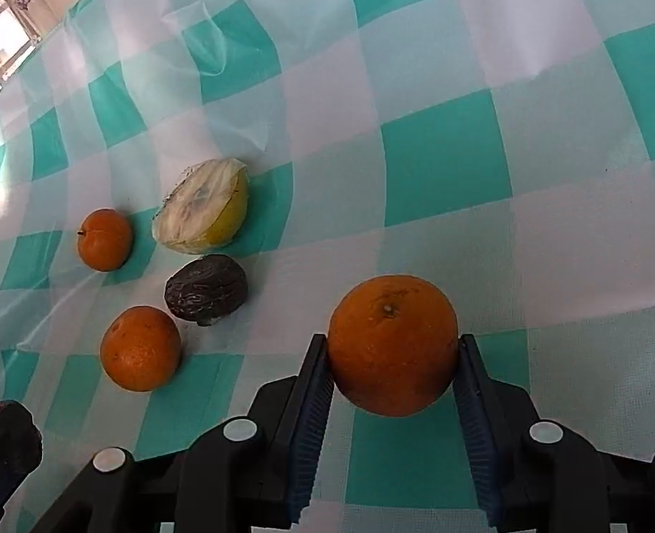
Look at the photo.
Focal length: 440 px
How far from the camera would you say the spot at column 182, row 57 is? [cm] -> Roughly 25.5 cm.
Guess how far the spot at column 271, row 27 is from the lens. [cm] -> About 23.2 cm.
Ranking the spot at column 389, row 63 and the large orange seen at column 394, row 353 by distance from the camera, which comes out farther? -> The spot at column 389, row 63, it's more distant.
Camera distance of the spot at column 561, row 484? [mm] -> The camera is 58 mm from the spot at column 561, row 484.
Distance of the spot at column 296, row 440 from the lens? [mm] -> 82 mm, roughly.
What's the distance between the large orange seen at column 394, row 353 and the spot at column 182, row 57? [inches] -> Around 9.7 in, point to point.
